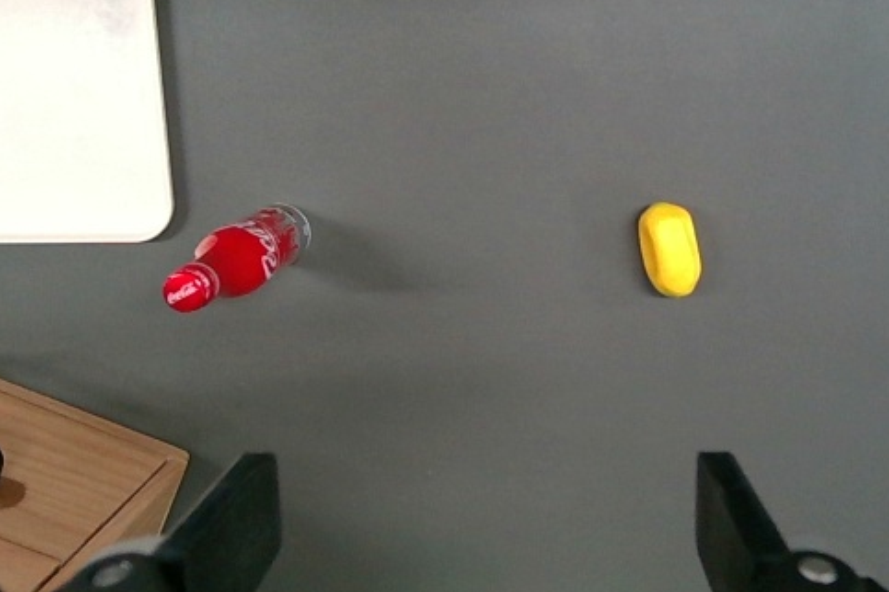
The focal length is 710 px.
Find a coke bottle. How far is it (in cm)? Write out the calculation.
Location: (236, 260)
Opposite edges: (222, 226), (250, 292)
Size in the image = √((250 − 222)² + (292 − 226)²) = 72 px
Physical size ≈ 5.2 cm
Depth = focal length × physical size ÷ size in the image = 710 × 5.2 ÷ 72 = 51.3 cm
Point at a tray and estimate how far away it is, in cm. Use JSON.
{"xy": [39, 78], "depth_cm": 58.8}
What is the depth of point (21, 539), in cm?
48.7
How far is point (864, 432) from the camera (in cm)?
66.8
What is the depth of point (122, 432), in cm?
63.7
